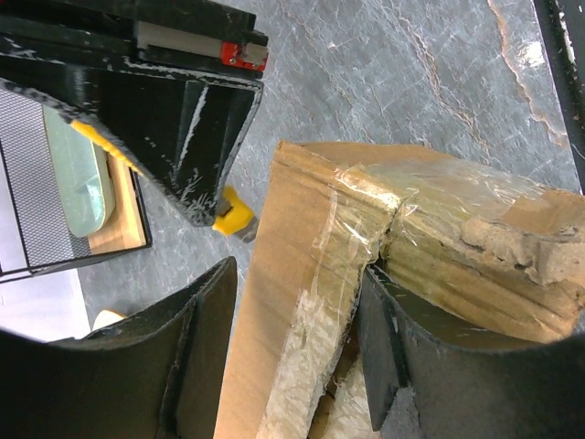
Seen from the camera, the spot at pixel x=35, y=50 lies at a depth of 9.6 cm.
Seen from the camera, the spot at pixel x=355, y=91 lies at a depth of 26.6 cm.
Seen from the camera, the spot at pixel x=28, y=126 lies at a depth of 60.8 cm.
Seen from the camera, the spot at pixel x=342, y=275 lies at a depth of 13.6 cm.
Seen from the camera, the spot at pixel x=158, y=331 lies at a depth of 7.7 cm.
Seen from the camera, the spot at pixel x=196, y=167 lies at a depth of 16.4 cm.
